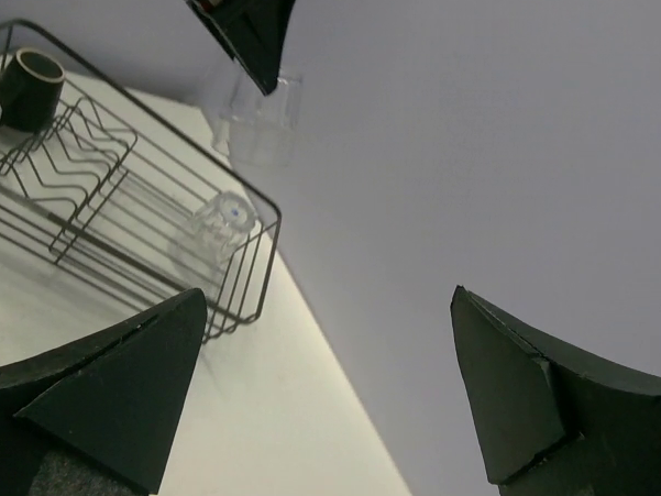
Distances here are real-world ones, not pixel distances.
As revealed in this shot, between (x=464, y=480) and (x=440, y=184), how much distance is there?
1.480 feet

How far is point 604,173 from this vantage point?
0.528 metres

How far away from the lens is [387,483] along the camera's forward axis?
667 mm

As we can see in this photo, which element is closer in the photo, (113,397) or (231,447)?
(113,397)

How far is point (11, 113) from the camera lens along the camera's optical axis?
51.4 cm

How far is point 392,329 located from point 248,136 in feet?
1.359

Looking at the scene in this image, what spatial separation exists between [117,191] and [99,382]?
59.8 centimetres

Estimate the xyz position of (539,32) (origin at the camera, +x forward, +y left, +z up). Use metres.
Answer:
(0.558, -0.277, 0.286)

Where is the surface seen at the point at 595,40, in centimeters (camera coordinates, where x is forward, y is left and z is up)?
(52.1, -33.0, 25.8)

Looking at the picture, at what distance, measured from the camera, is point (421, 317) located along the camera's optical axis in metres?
0.677

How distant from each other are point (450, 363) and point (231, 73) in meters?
0.691

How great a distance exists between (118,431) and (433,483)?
70.1 cm

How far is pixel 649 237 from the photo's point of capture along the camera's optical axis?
1.660ft

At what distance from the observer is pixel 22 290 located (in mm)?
452

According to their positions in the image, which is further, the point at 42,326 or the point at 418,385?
the point at 418,385

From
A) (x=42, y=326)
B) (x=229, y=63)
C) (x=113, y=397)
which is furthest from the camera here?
(x=229, y=63)

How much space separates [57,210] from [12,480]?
0.553m

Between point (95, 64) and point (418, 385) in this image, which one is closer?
point (418, 385)

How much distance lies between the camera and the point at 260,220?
2.754 ft

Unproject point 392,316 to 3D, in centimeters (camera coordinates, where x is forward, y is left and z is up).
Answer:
(70.5, -10.1, -11.1)

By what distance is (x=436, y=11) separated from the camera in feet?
2.097

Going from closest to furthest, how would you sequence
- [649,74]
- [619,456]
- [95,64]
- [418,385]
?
[619,456] → [649,74] → [418,385] → [95,64]

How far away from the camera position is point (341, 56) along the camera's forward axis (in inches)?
28.93
